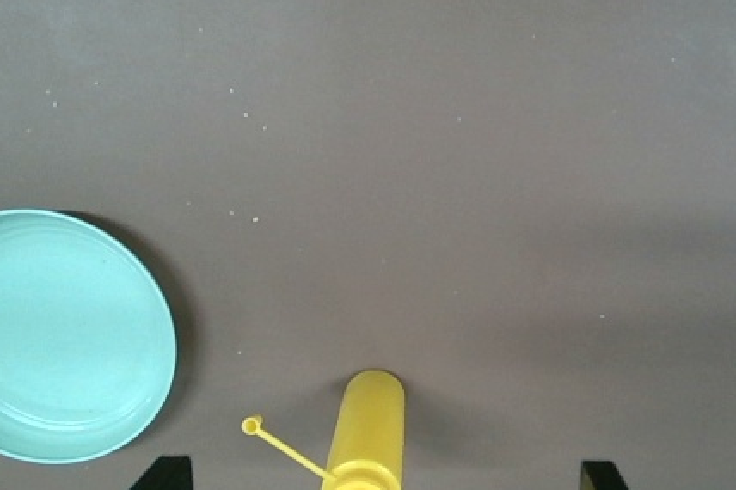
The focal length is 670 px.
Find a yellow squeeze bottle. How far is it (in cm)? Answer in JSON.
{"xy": [361, 475], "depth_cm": 38.6}
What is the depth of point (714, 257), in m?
0.51
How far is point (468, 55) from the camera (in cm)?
47.7
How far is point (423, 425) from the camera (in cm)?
53.3
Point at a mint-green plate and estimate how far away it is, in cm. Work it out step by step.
Location: (38, 329)
Endpoints: (40, 210), (40, 461)
Span in the image = 461 − 210 = 251 px
Physical span ≈ 19.6 cm
Depth = focal length × physical span ÷ span in the image = 670 × 19.6 ÷ 251 = 52.3 cm
